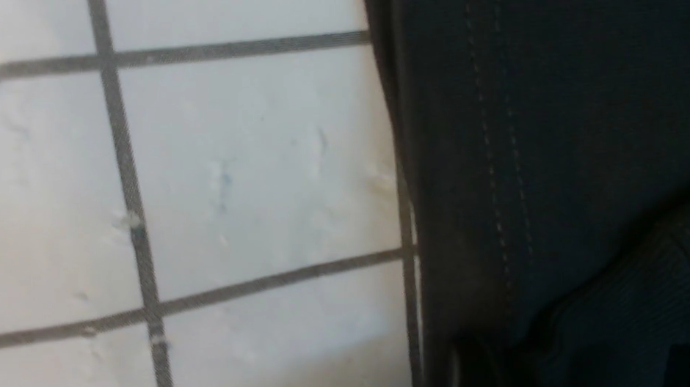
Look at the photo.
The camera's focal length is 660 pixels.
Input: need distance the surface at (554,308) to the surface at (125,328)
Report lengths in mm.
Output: About 80 millimetres apart.
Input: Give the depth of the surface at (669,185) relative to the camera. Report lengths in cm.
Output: It's 13.8 centimetres away.
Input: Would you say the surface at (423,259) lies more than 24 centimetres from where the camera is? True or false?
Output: false
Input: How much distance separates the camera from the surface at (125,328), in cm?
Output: Close to 10.7 centimetres.
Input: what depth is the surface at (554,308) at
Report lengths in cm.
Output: Estimated at 12.9 centimetres.
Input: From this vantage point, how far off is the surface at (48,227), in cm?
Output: About 10.0 centimetres.
